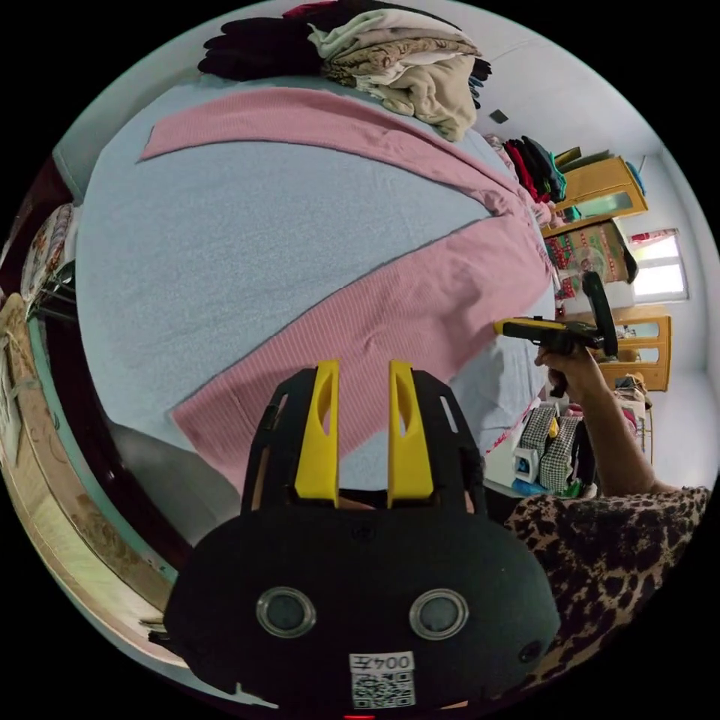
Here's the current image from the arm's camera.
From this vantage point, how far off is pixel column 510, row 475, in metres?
About 1.082 metres.
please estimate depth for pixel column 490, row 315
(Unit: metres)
I'd say 0.288 metres.
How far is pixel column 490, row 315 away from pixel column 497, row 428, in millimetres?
It's about 190 millimetres.
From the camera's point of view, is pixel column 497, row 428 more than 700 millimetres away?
no
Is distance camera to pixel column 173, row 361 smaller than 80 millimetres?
no
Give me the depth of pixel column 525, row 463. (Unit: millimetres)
970 millimetres from the camera.
